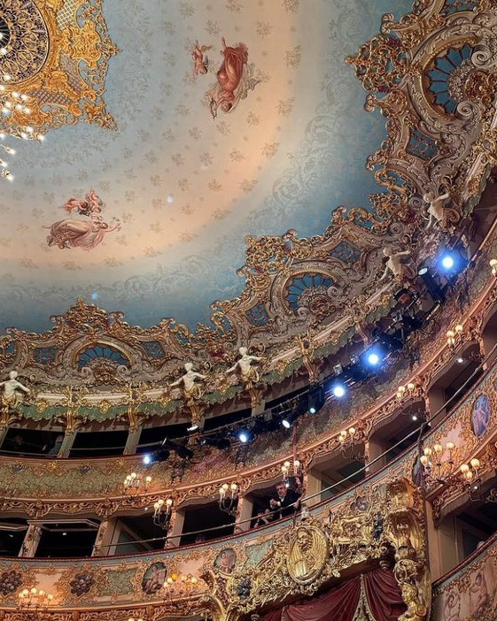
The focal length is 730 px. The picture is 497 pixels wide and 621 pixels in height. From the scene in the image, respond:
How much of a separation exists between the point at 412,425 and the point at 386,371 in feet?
4.65

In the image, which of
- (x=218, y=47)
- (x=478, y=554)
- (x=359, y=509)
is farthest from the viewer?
(x=218, y=47)

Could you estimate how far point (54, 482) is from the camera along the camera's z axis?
64.0ft

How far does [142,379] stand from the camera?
20947 mm

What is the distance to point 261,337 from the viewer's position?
63.5 ft

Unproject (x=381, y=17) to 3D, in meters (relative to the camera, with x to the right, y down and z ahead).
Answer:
(2.68, -5.93, 14.51)

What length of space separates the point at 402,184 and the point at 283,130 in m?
2.98

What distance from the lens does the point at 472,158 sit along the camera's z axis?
1460 cm

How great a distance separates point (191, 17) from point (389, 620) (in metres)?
12.7

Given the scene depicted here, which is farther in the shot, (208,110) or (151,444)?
(151,444)

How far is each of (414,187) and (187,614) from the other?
401 inches

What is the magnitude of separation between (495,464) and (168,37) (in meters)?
11.6

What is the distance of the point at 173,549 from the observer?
16567 millimetres

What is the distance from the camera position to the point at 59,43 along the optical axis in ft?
55.8

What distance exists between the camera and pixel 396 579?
37.7 ft

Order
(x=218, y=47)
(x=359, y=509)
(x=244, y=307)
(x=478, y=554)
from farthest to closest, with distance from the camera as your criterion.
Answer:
(x=244, y=307)
(x=218, y=47)
(x=359, y=509)
(x=478, y=554)

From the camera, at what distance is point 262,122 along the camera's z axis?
54.4ft

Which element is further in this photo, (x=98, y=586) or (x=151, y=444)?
(x=151, y=444)

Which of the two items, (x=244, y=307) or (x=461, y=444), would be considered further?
(x=244, y=307)

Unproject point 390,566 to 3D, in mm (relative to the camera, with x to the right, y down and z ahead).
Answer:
(2291, 4124, 11940)

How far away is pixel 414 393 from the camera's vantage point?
14523mm

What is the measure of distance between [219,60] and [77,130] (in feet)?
13.4

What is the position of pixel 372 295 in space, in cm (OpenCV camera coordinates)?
(294, -35, 1731)
